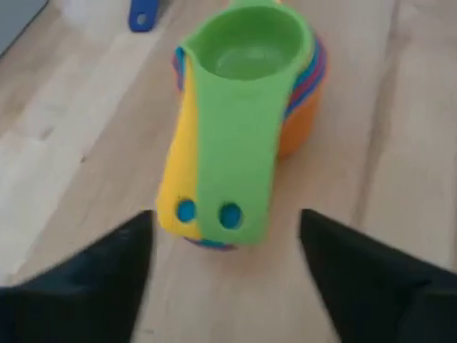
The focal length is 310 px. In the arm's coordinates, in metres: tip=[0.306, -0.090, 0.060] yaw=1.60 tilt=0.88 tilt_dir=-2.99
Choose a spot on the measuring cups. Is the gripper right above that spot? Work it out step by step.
Measuring cups: pixel (248, 106)
Going straight down, the gripper lands at: (236, 275)
Gap right in the image ≈ 0.013 m
Gap up in the image ≈ 0.066 m
Image right, in the arm's axes = (cos(yaw), sin(yaw)) = (cos(1.60), sin(1.60)) = (-0.029, 1.000)
Image up, in the arm's axes = (-sin(yaw), cos(yaw)) = (-1.000, -0.029)
Move = gap right × image right + gap up × image up = 0.013 × (-0.029, 1.000) + 0.066 × (-1.000, -0.029) = (-0.066, 0.011) m
Goal = tip + move = (0.306, -0.090) + (-0.066, 0.011) = (0.240, -0.079) m
Length of the move = √((-0.066)² + 0.011²) = 0.067 m
Lined up (within 0.02 m)? 0.067 ≥ 0.02, so no
